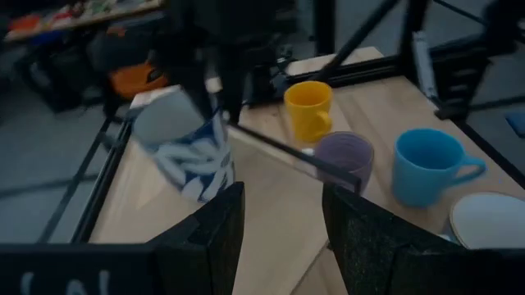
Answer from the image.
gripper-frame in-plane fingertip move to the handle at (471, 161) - 10.9 inches right, 3.3 inches down
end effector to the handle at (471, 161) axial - 9.6 inches
